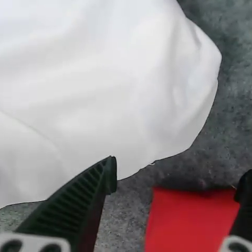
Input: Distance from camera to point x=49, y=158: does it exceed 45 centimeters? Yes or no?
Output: No.
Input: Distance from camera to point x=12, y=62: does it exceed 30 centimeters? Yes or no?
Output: No.
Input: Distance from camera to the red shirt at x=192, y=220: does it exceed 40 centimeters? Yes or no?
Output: No.
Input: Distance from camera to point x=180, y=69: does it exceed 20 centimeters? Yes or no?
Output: No.
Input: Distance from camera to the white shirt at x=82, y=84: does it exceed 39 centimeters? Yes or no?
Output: No.
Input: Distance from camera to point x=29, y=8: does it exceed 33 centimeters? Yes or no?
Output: No.
